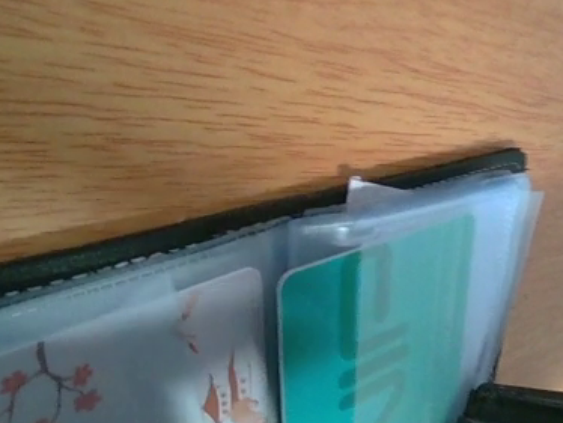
> how far away is the white card at (76, 417) from point (362, 60)
Use cm. Format: JSON
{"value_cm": 8.2}
> Quick sanity check: point (130, 390) more than 12 cm out from the camera? Format: JSON
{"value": false}
> Tell me by how much point (438, 226) is farther from the camera than the white card at (76, 417). Use cm. Format: JSON
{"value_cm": 3.6}
> Which has more distance from the camera: point (24, 280) or point (253, 188)? Format: JSON
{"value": "point (253, 188)"}
